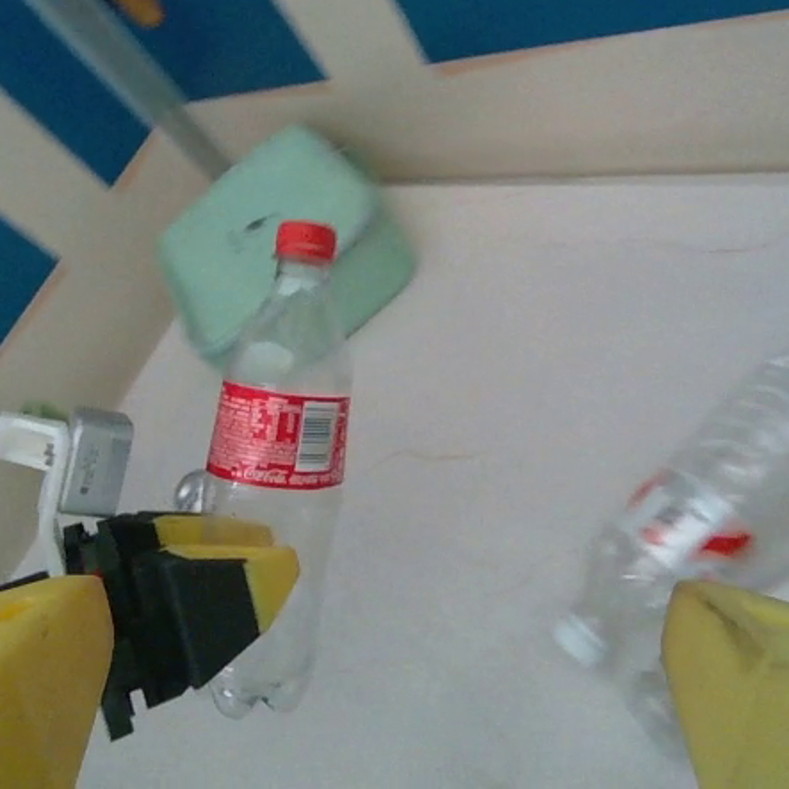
Q1. how far forward must the claw go to be level with the red cap at (303,241)
1. 56.9 cm
2. 26.0 cm
A1. 2. 26.0 cm

Q2. What distance lies between the red-capped bottle at (276,463) and the tips of the gripper?
1. 23.7 cm
2. 11.5 cm
3. 49.2 cm
4. 5.5 cm
A2. 1. 23.7 cm

Q3. Is the red cap at (303,241) within 3 cm of the gripper's line of approach?
1. No
2. Yes
A3. 1. No

